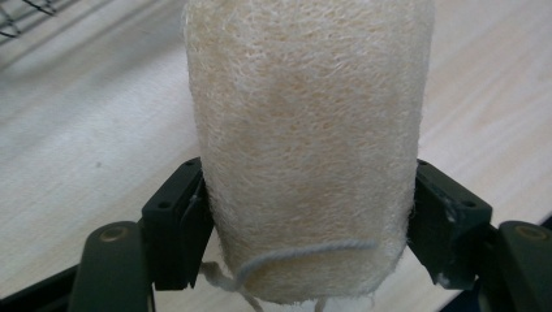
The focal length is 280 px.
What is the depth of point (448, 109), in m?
0.134
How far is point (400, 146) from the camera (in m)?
0.060
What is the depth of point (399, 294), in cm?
14.3
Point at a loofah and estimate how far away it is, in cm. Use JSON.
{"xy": [307, 68], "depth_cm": 5.1}
